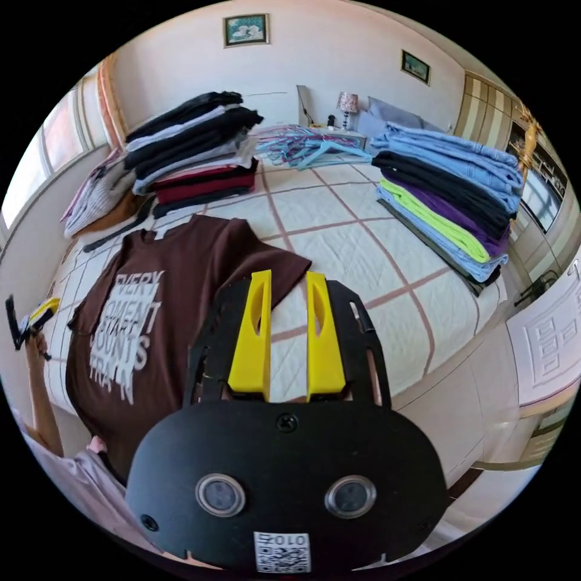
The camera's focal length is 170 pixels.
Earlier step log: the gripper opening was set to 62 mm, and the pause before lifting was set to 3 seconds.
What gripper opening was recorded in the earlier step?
62 mm
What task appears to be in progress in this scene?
Folding and stacking clothes
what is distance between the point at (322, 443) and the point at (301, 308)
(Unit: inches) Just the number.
8.4
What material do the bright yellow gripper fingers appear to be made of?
Plastic
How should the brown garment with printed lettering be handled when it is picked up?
Grasp it gently by an edge and lift it slowly so that the fabric does not bunch or stretch.
